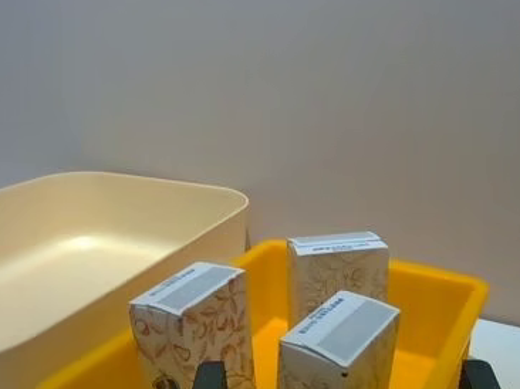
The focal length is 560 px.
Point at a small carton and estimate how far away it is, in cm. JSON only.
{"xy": [189, 321], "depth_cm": 27.9}
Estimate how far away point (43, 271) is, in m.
0.557
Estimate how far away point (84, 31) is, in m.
0.560
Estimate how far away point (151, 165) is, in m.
0.589
